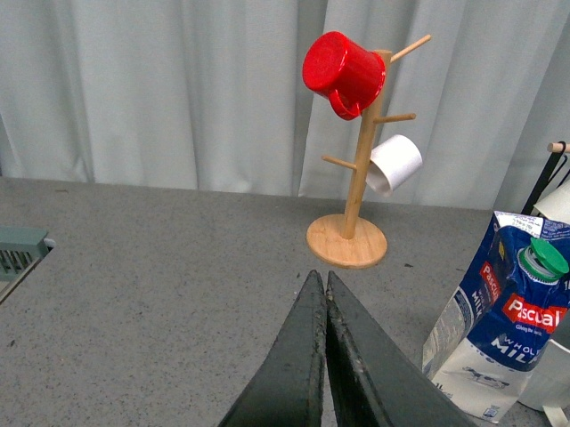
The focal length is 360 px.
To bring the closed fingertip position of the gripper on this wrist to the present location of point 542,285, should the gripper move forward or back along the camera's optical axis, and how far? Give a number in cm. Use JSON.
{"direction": "forward", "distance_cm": 15.2}

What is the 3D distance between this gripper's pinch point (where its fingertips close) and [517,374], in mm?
279

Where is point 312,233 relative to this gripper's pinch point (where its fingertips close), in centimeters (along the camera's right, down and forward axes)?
(3.5, 0.5, 47.4)

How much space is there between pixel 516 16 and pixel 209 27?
0.454 m

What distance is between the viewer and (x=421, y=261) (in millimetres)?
555

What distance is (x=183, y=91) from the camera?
23.17 inches

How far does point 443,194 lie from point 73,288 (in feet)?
2.109

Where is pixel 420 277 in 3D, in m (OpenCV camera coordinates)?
(0.201, 0.087, 0.523)

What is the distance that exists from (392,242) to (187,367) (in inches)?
14.72

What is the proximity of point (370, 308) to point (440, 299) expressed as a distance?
0.104m

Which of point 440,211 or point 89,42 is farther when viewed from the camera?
point 440,211

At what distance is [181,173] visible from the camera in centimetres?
67.3

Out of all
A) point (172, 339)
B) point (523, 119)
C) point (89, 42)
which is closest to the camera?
point (172, 339)

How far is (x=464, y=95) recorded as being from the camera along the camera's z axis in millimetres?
580

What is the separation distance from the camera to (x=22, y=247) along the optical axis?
52.7 cm

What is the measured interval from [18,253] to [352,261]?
507 mm

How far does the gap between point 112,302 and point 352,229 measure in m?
0.354

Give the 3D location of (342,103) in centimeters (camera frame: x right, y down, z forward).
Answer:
(6.3, -12.5, 38.3)

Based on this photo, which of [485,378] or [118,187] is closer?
[485,378]

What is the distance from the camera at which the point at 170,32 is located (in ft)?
1.768

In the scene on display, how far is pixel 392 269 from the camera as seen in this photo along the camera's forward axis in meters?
0.534

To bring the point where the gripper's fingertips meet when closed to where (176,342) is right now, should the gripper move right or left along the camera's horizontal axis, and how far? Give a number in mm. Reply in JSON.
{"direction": "left", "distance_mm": 133}

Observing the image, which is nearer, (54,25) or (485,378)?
(485,378)

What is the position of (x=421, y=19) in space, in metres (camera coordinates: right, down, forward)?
(0.198, -0.289, 0.509)

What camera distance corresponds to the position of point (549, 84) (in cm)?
58.1

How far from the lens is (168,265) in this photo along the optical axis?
50.8 centimetres

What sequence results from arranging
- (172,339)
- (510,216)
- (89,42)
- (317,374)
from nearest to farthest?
(317,374) < (510,216) < (172,339) < (89,42)
